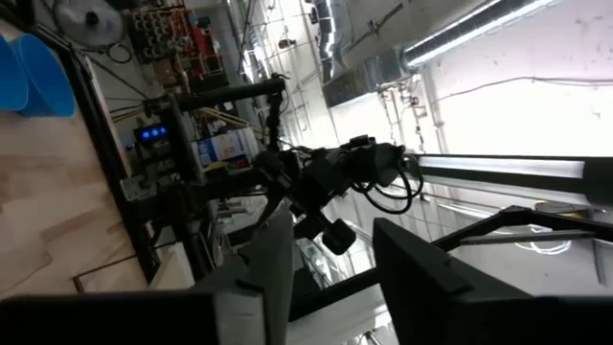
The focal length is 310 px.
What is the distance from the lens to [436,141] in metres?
2.97

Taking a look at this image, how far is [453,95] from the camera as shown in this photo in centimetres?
270.6

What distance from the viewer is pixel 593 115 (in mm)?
1812

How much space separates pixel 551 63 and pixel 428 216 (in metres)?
1.80

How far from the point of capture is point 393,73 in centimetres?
297.0

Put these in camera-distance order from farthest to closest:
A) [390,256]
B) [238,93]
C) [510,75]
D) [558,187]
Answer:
[510,75], [558,187], [238,93], [390,256]

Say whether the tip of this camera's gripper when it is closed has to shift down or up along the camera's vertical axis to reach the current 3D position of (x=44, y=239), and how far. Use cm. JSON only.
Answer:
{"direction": "down", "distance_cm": 6.3}

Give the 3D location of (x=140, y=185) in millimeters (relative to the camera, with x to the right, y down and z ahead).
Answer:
(-402, 24, 734)

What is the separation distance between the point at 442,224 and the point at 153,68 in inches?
158.67

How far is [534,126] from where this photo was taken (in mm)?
2124

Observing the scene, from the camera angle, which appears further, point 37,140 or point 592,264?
point 592,264

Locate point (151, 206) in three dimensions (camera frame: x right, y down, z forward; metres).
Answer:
(-0.356, 0.070, 0.699)

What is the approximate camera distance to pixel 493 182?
6.292 feet

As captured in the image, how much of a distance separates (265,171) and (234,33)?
5.01m

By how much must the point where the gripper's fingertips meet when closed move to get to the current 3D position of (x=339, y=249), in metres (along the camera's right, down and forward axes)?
(0.035, 0.090, 0.349)

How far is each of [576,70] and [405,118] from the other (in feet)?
5.09

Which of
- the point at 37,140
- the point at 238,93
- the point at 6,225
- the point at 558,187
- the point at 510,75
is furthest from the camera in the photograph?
the point at 510,75

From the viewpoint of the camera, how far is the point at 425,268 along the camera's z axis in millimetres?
69

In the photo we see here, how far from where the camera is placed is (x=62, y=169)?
503mm

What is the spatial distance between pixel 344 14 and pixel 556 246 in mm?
3259

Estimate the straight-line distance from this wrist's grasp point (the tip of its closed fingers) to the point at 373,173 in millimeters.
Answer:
327

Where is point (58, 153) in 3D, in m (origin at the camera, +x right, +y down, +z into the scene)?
(-0.412, -0.036, 0.506)

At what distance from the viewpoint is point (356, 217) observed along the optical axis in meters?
4.59

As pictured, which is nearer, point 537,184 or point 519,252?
point 537,184

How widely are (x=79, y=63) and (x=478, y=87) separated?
2621 millimetres

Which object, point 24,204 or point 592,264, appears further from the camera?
point 592,264

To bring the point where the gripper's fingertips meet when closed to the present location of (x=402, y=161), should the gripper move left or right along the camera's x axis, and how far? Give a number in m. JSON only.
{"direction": "right", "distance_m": 0.121}
